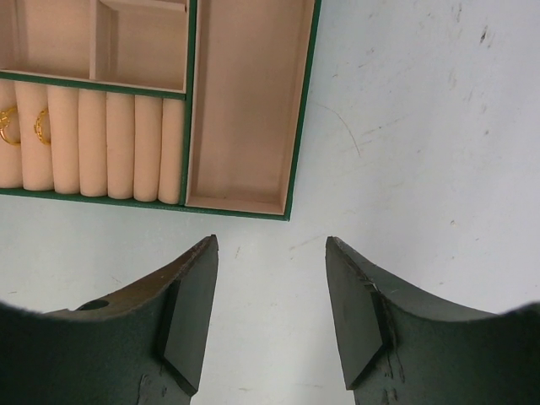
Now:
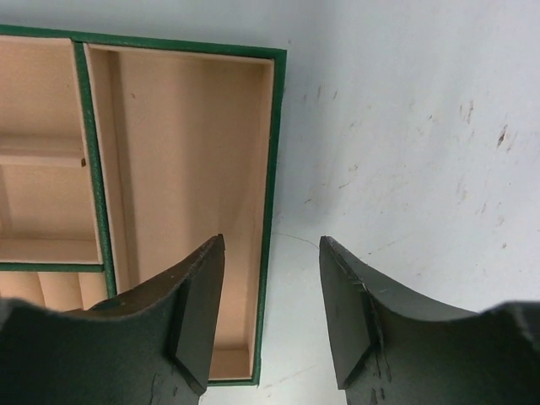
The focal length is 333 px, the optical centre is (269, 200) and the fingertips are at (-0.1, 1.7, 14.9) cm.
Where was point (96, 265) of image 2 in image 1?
[181, 94]
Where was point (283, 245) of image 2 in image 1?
[314, 112]
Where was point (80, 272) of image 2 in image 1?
[167, 98]
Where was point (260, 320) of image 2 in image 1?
[293, 172]
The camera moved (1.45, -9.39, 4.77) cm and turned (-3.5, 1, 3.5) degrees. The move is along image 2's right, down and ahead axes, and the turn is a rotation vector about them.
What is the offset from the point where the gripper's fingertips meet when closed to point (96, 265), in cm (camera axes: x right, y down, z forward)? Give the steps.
Match in image 1: (181, 94)
Lens distortion: small
Corrected for the turn = (181, 94) rotated by (3.5, -1, -3.5) degrees = (166, 76)
Shift in y = 76 - 265 = -189 px
Pixels from centre = 76 - 200 = -124 px
Depth = (focal length · move down - pixels from centre · move ahead) / shift = (333 · (-9.39) - (-124) · 4.77) / (-189) = (-3126.87 - (-591.48)) / (-189) = -2535.39 / (-189) = 13.4 cm
Right of the camera = (x - centre x) · depth / focal length = (96 - 269) · 13.4 / 333 = -7.0 cm
Down from the camera = (y - centre y) · depth / focal length = (265 - 200) · 13.4 / 333 = 2.6 cm
Offset = (right, down, depth) - fingertips = (-7.0, 2.6, 13.4) - (-0.1, 1.7, 14.9) = (-6.9, 0.9, -1.5) cm
If I closed now, would that point be between the fingertips? no
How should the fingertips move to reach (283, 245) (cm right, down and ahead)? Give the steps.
Match in image 1: (314, 112)
Lens distortion: small
Corrected for the turn = (314, 112) rotated by (3.5, -1, -3.5) degrees = (303, 88)
Shift in y = 88 - 245 = -157 px
Pixels from centre = 88 - 200 = -112 px
Depth = (focal length · move down - pixels from centre · move ahead) / shift = (333 · (-9.39) - (-112) · 4.77) / (-157) = (-3126.87 - (-534.24)) / (-157) = -2592.63 / (-157) = 16.5 cm
Right of the camera = (x - centre x) · depth / focal length = (283 - 269) · 16.5 / 333 = 0.7 cm
Down from the camera = (y - centre y) · depth / focal length = (245 - 200) · 16.5 / 333 = 2.2 cm
Offset = (right, down, depth) - fingertips = (0.7, 2.2, 16.5) - (-0.1, 1.7, 14.9) = (0.8, 0.5, 1.6) cm
If I closed now, would that point be between the fingertips? maybe
